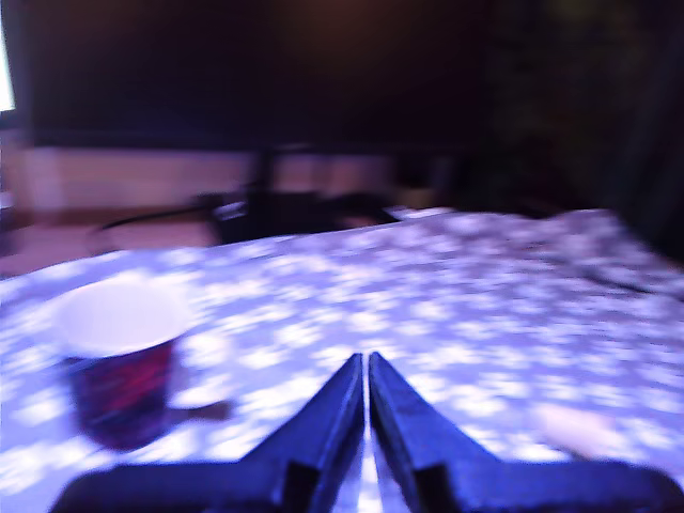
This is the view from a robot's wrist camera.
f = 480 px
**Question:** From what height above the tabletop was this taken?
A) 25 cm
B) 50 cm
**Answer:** A

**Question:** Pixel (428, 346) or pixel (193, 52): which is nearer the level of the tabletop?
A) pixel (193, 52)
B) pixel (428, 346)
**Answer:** B

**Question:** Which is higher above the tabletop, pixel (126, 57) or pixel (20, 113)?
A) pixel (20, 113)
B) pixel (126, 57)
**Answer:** B

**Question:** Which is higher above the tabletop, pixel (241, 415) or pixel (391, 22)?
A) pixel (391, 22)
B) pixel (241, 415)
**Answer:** A

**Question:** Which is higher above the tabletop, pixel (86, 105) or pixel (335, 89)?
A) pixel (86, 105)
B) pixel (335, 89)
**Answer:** B

